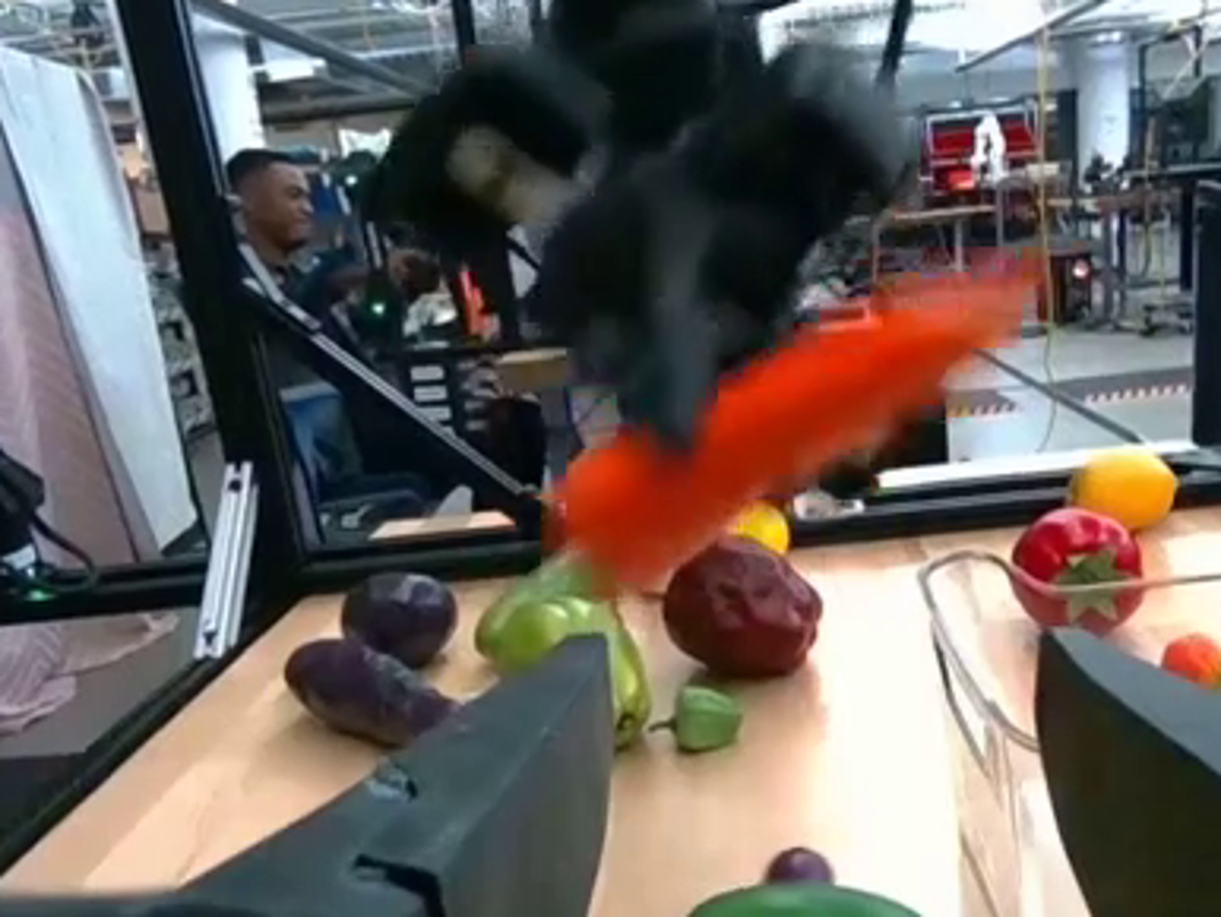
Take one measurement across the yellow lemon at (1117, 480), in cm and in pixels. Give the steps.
Actual span ≈ 6.5 cm
Edges: (1083, 465), (1172, 505)
Span in the image = sqrt((1172 - 1083)^2 + (505 - 465)^2) = 98 px
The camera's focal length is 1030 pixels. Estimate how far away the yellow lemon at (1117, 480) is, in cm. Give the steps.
Depth = focal length * actual span / span in the image = 1030 * 6.5 / 98 = 68.3 cm
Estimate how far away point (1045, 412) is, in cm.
375.3
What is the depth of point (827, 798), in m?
0.449
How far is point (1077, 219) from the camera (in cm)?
483.0
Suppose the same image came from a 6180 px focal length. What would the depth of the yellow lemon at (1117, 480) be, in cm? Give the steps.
Depth = focal length * actual span / span in the image = 6180 * 6.5 / 98 = 409.9 cm
